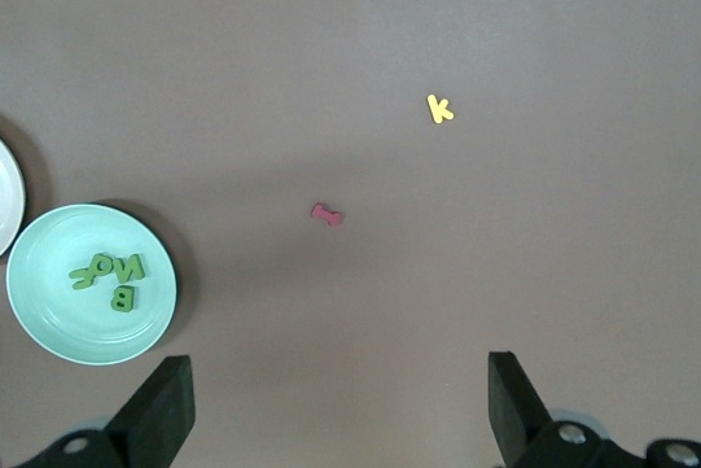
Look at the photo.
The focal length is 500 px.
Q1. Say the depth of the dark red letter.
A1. 59.3 centimetres

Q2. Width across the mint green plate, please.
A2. 19.8 centimetres

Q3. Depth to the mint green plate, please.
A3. 60.2 centimetres

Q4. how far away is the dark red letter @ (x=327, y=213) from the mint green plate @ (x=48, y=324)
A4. 36.6 centimetres

